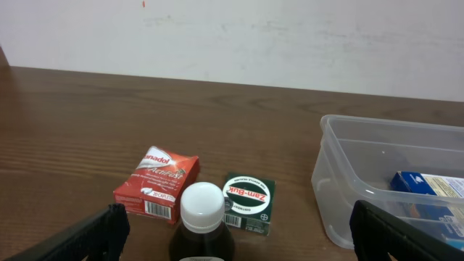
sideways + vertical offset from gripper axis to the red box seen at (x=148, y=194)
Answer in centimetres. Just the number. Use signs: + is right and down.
[-9.1, 10.1]
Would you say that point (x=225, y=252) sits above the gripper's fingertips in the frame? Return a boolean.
False
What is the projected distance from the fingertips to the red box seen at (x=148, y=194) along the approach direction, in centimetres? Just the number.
12.6
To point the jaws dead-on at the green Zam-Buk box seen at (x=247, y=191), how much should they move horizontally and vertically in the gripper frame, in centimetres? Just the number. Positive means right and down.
[1.7, 11.5]
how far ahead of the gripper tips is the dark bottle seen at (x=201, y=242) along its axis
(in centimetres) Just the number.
4.3
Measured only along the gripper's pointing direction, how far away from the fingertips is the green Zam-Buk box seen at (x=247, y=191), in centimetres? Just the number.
14.9
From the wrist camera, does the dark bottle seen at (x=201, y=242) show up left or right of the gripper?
left
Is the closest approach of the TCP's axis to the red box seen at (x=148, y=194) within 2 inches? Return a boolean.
False
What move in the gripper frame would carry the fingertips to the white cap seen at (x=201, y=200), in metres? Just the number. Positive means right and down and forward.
[-0.021, 0.040, 0.051]
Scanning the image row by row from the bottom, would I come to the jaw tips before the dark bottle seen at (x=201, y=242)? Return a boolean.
False
